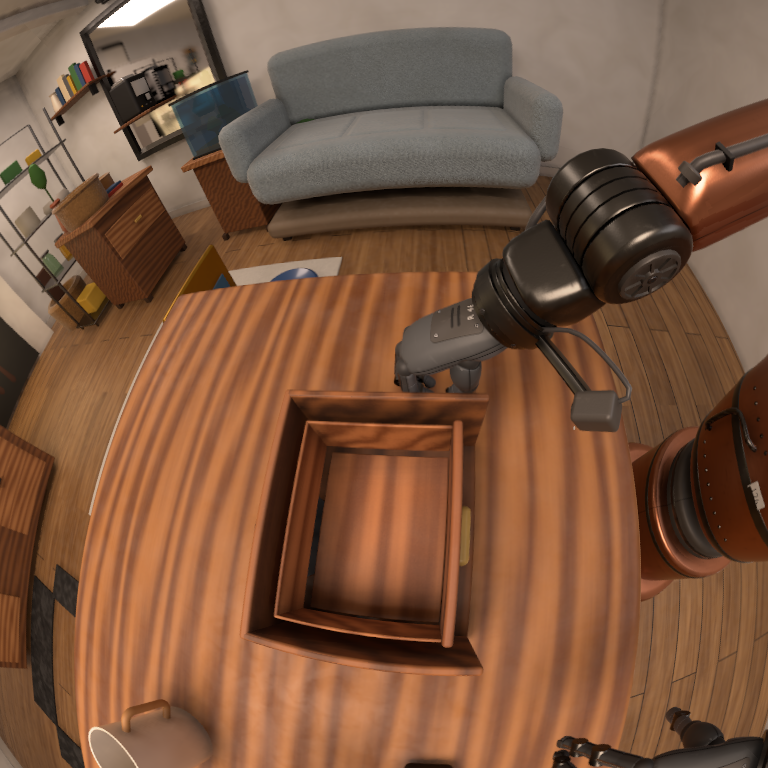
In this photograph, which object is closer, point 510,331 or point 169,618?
point 510,331

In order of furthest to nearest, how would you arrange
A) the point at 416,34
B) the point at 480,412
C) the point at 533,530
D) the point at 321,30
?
the point at 321,30, the point at 416,34, the point at 533,530, the point at 480,412

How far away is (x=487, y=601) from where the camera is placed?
10.71 inches

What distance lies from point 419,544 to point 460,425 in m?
0.134

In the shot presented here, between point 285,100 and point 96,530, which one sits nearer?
point 96,530

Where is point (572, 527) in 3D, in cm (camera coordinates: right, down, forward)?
(20.4, 15.5, 29.5)

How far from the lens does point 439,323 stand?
233 mm

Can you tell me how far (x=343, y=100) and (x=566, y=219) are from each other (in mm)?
2466

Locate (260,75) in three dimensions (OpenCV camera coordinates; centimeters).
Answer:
(-95.9, -239.6, 164.4)

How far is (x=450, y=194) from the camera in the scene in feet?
5.852

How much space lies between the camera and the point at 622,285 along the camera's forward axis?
0.427 ft

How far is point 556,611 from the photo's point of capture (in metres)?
0.252

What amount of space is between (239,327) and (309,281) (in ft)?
0.472

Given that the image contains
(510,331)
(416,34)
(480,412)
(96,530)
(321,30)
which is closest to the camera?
(510,331)

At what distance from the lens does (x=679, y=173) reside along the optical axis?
0.298 feet

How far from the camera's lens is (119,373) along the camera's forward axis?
1.668 meters

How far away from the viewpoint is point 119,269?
1.686m

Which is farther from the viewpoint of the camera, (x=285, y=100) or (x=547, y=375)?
(x=285, y=100)

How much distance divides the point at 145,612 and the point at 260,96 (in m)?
3.095

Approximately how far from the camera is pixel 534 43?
125.6 centimetres

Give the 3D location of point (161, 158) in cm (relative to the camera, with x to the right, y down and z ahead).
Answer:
(-218.3, -221.2, 219.1)

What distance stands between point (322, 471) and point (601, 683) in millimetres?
397

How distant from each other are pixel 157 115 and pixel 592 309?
3538 mm
